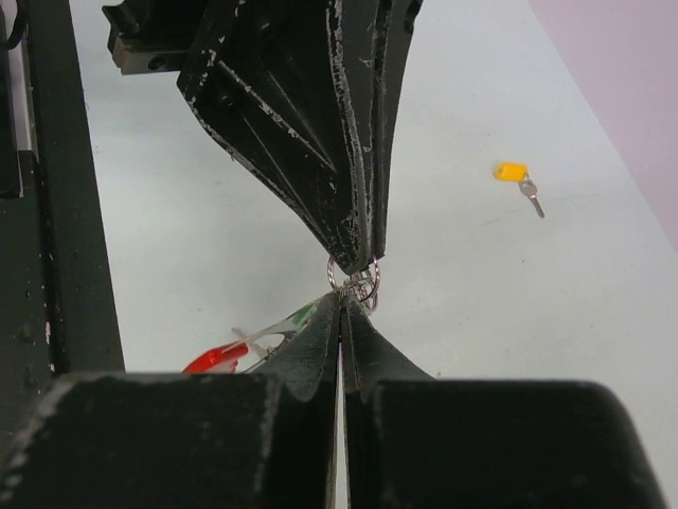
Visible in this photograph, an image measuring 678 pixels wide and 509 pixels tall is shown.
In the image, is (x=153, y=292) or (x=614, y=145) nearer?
(x=153, y=292)

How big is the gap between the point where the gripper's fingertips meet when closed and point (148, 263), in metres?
0.24

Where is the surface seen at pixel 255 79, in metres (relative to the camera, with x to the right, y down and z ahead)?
(-0.028, -0.056, 0.130)

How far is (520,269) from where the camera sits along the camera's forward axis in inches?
18.34

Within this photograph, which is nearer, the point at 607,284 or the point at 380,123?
the point at 380,123

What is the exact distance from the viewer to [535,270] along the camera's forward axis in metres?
0.47

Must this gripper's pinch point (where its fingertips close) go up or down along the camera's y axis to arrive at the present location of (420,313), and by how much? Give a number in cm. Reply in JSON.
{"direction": "down", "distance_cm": 3.7}

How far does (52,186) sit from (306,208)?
0.29m

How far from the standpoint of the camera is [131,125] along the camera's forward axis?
371 mm

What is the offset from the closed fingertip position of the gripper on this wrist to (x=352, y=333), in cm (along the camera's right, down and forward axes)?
(0.3, 0.2, -4.5)

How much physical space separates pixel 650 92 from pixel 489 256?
38.2cm

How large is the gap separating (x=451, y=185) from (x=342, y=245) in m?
0.37

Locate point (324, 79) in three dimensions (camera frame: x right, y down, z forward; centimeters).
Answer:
(-0.5, -5.1, 11.8)

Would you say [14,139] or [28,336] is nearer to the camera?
[28,336]

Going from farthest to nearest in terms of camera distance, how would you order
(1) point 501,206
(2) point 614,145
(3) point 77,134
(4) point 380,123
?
1. (2) point 614,145
2. (1) point 501,206
3. (3) point 77,134
4. (4) point 380,123

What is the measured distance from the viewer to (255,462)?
0.03 meters

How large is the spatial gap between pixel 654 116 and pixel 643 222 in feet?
0.50

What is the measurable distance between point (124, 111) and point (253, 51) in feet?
1.02

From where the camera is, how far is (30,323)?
0.28m

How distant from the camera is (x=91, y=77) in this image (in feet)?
1.24

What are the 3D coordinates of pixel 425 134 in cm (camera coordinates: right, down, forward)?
(9.8, -14.8, 49.9)

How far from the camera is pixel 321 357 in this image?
0.09 metres

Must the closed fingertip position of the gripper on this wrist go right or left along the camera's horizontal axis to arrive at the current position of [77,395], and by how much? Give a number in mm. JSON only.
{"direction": "left", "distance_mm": 21}

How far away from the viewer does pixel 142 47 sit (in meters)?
0.13

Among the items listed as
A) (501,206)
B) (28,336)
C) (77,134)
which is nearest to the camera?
(28,336)

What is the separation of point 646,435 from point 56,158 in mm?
626

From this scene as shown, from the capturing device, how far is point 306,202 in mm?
144
